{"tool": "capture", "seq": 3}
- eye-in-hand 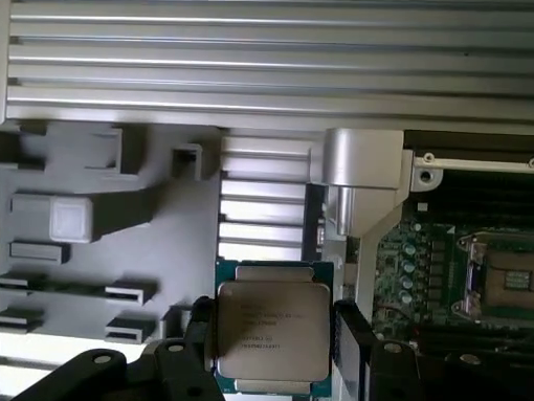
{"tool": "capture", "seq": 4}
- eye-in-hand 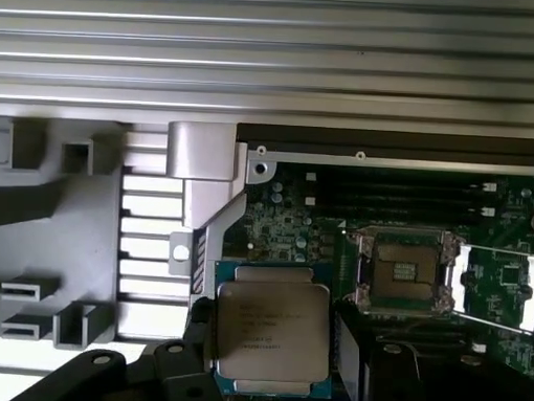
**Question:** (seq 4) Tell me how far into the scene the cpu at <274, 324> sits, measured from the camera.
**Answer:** The range from the camera to the cpu at <274, 324> is 142mm.

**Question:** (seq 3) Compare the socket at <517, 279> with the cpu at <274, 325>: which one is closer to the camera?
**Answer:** Comparing how far the socket at <517, 279> and the cpu at <274, 325> are from the camera, the nearer is the cpu.

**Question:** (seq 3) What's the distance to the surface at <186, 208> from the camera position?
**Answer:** From where the picture was taken, the surface at <186, 208> is about 371mm away.

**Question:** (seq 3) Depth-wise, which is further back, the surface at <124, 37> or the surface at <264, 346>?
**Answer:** Given the surface at <124, 37> and the surface at <264, 346>, the farther one from the lens is the surface at <124, 37>.

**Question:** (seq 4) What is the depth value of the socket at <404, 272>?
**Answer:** The camera is separated from the socket at <404, 272> by 361mm.

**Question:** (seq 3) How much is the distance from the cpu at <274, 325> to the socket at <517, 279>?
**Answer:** The vector from the cpu at <274, 325> to the socket at <517, 279> has a length of 297mm.

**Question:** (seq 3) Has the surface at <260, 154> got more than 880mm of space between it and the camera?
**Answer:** no

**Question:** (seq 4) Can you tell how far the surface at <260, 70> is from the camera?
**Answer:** The surface at <260, 70> sits 376mm from the camera.

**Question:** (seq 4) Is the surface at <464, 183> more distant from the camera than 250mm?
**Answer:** yes

